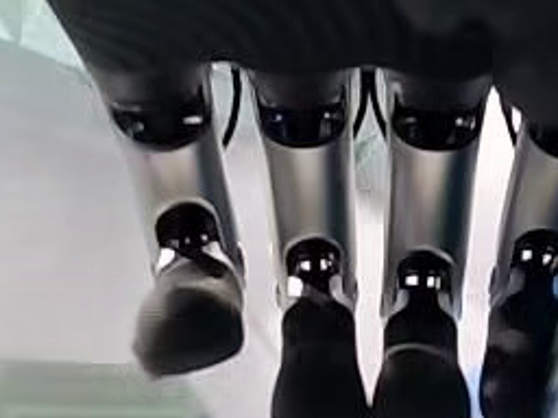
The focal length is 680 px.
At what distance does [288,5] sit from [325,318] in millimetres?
67

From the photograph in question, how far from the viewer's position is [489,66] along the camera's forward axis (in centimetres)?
7.4

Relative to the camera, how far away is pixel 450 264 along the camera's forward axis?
125 mm

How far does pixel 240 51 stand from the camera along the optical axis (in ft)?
0.27

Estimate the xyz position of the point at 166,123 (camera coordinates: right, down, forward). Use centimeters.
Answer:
(-1.6, -1.2, 11.1)

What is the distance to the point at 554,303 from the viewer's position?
0.337ft

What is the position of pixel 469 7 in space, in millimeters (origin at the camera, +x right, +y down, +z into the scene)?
(18, -18, 67)

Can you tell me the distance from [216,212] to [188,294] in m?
0.02

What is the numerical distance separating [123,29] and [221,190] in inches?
2.01

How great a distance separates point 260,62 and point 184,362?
5.4cm

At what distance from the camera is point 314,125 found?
11.9 cm

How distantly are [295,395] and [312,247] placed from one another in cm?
3.3

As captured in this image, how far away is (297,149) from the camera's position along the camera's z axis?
0.12 metres

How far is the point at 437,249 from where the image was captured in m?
0.12

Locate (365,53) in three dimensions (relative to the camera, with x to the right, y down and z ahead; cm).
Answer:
(0.9, -1.6, 7.8)

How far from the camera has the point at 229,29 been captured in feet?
0.26

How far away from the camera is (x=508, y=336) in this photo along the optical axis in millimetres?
107
